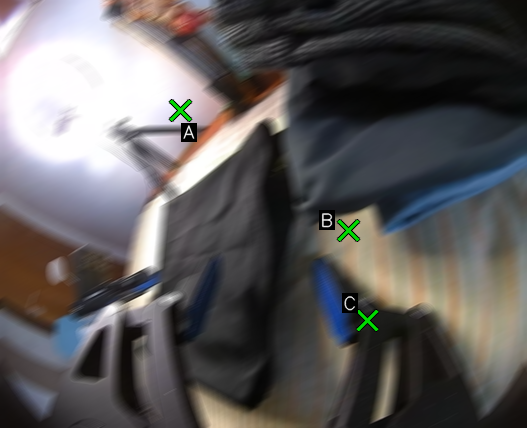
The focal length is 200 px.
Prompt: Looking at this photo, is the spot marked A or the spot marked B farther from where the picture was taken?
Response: The spot marked A

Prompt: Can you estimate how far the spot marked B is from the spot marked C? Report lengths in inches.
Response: 2.1 inches

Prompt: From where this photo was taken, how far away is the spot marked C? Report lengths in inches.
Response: 2.4 inches

